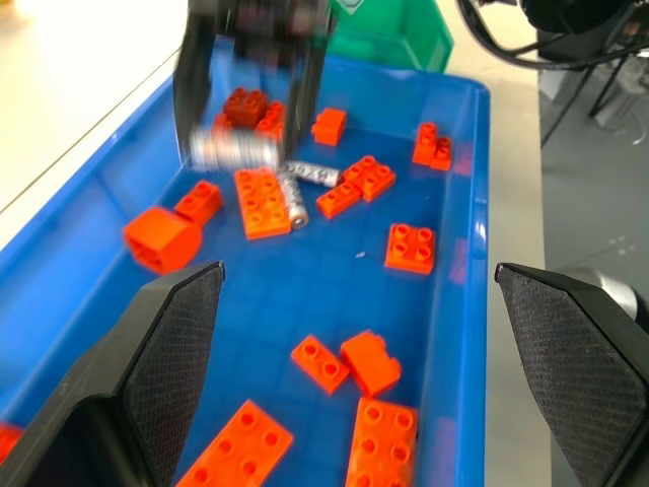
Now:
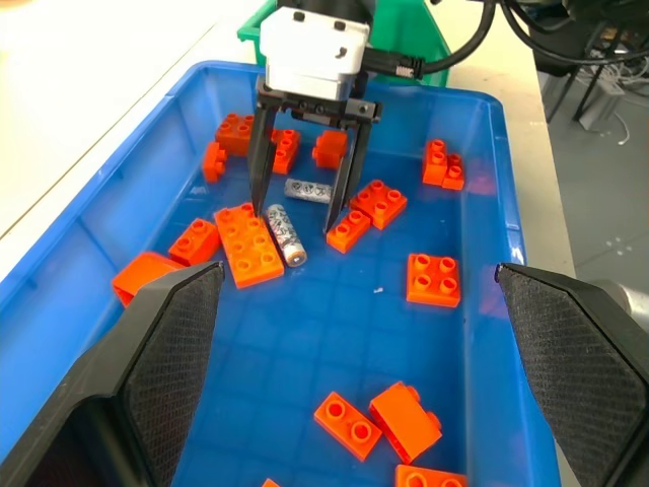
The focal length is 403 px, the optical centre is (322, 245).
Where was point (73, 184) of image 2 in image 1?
[91, 144]
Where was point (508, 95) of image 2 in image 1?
[506, 85]
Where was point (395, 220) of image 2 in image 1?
[384, 194]
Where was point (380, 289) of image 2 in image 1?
[363, 253]
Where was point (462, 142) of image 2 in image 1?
[453, 126]
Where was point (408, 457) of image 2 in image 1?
[368, 392]
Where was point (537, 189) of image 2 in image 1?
[520, 174]
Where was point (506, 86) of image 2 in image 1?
[505, 76]
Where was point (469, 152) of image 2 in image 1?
[457, 136]
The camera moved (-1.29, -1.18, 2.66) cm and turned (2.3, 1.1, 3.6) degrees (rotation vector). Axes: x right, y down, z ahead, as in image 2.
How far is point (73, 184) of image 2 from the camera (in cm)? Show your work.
Match in image 1: (91, 144)
Lens distortion: small
With the camera's turn undone = (91, 144) rotated by (-2.3, -1.1, -3.6) degrees = (77, 175)
Disparity in y = 175 - 184 = -9 px, too small to triangulate
Depth by eye ≈ 30.7 cm
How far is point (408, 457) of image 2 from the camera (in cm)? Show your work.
Match in image 1: (368, 392)
Lens distortion: small
With the camera's turn undone = (368, 392) rotated by (-2.3, -1.1, -3.6) degrees = (371, 407)
Disparity in y = 407 - 457 = -50 px
Pixels from centre = 407 - 245 = 162 px
Depth = (focal length · move down - pixels from centre · move ahead) / disparity = (403 · (-1.18) - 162 · 2.66) / (-50) = (-475.54 - 430.92) / (-50) = -906.46 / (-50) = 18.1 cm
